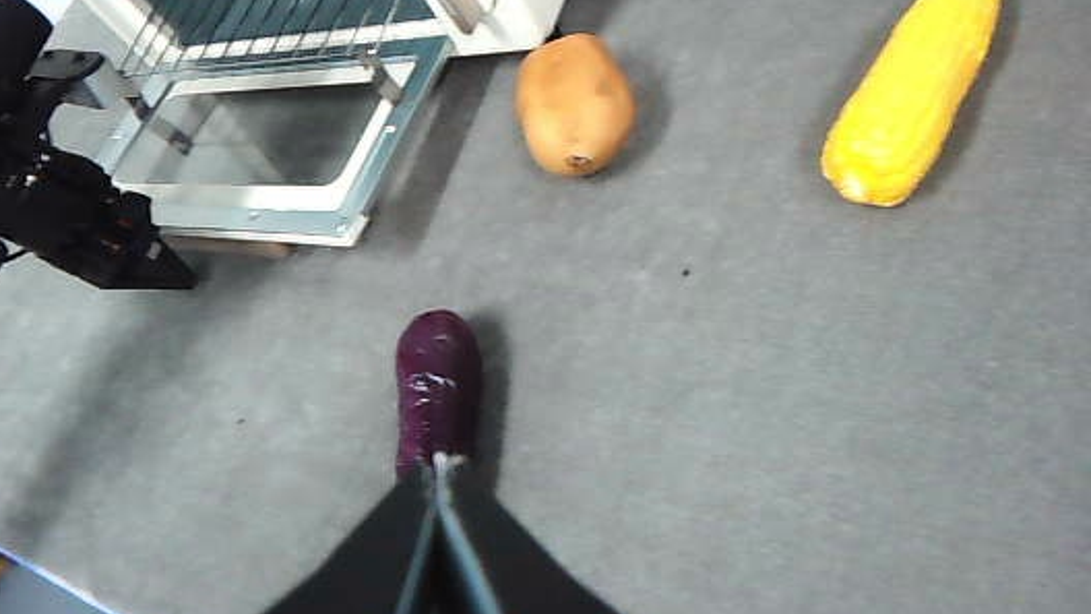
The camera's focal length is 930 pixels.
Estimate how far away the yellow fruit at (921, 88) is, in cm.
40.1
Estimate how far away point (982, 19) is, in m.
0.431
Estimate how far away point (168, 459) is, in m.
0.578
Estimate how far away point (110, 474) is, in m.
0.594
